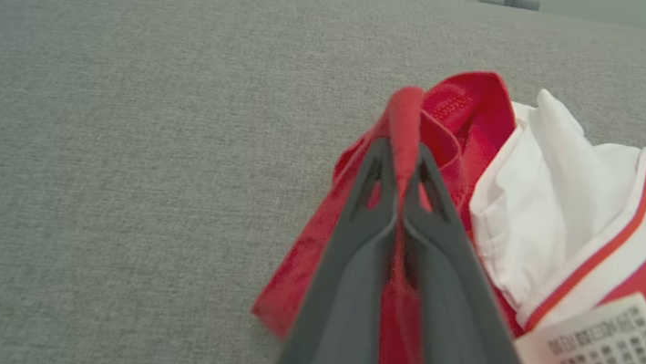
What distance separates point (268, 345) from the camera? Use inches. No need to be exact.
6 inches
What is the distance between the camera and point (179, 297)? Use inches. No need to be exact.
6 inches
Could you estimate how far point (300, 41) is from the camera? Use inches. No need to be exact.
10 inches
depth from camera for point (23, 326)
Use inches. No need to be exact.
6 inches
